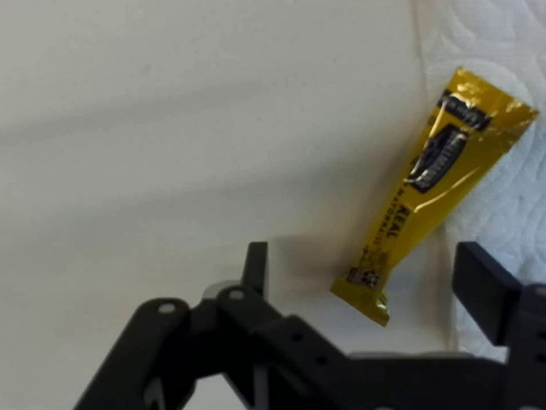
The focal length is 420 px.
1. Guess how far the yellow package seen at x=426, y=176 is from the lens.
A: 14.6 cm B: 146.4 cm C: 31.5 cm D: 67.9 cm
A
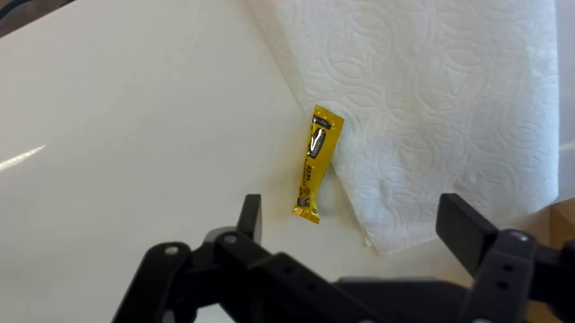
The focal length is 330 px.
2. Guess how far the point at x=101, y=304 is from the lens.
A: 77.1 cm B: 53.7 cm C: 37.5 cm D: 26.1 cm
C
